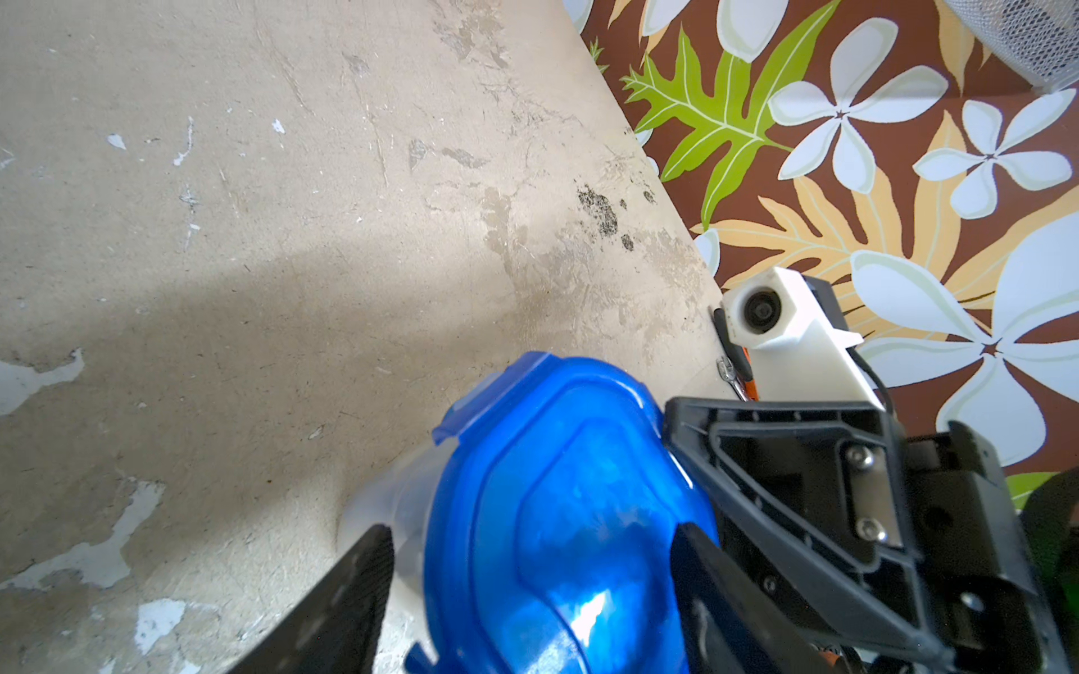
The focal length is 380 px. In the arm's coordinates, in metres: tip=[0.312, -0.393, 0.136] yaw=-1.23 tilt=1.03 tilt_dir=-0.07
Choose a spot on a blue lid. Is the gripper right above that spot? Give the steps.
Blue lid: at (515, 574)
Going straight down, the gripper lands at: (537, 546)
Gap right in the picture ≈ -0.013 m
Gap up in the picture ≈ -0.004 m
Picture right, in the arm's axes = (cos(yaw), sin(yaw)) = (cos(-1.23), sin(-1.23)) = (0.334, -0.942)
Picture up, in the arm's axes = (-sin(yaw), cos(yaw)) = (0.942, 0.334)
Move = gap right * picture right + gap up * picture up = -0.013 * (0.334, -0.942) + (-0.004) * (0.942, 0.334) = (-0.008, 0.011) m
New position = tip + move = (0.312, -0.393) + (-0.008, 0.011) = (0.304, -0.382) m
Length of the move = sqrt((-0.008)^2 + 0.011^2) = 0.014 m
Lined up (within 0.02 m)? 0.014 < 0.02, so yes
